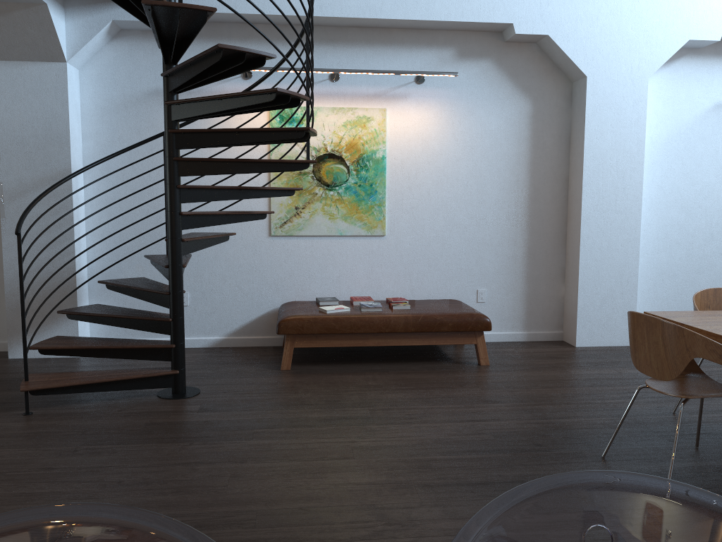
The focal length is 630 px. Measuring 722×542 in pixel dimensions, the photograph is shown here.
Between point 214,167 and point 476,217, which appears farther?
point 476,217

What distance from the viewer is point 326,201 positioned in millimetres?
5927

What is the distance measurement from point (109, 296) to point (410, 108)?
131 inches

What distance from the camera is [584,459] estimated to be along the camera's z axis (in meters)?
3.37

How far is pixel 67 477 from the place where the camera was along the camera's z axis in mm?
3115

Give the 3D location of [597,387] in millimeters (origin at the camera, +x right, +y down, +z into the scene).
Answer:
(1781, 873, 4708)

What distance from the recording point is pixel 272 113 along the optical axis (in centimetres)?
579

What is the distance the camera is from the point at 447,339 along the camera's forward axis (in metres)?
5.30

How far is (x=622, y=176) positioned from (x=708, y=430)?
283 centimetres

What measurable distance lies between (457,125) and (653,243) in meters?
2.35

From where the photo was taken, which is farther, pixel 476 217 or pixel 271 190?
pixel 476 217

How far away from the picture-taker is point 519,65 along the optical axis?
600 centimetres

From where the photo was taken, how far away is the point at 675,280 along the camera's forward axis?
6398 mm

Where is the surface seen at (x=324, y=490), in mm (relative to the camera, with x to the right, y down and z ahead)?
(-173, 1047, 2981)

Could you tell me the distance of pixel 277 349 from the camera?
5.87 metres

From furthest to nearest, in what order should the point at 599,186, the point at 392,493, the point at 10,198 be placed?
the point at 599,186 → the point at 10,198 → the point at 392,493

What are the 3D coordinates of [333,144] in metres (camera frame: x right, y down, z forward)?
(-0.26, -1.19, 5.88)

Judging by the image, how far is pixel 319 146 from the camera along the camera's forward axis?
586cm

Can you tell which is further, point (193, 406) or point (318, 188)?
point (318, 188)

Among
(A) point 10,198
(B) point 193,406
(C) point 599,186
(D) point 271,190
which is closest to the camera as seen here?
(B) point 193,406

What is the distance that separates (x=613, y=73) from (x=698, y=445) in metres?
3.64

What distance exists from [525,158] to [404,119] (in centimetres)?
125

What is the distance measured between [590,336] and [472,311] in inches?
57.0
